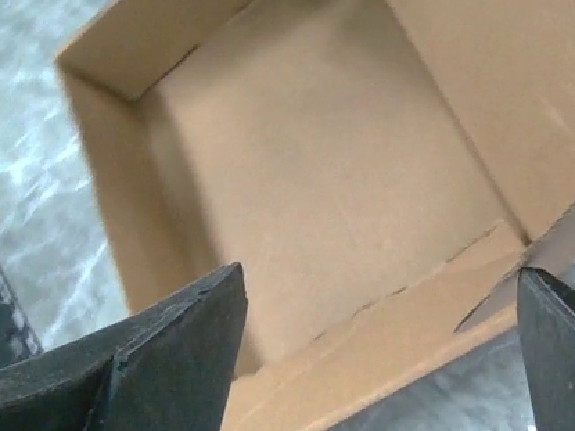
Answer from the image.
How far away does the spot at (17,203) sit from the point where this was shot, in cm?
47.0 centimeters.
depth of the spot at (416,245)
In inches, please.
12.2 inches.
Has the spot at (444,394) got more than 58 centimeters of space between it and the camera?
No.
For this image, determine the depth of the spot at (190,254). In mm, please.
380 millimeters.
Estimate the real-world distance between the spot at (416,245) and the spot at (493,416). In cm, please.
9.3 centimeters.
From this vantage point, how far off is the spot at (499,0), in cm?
22.7 centimeters.
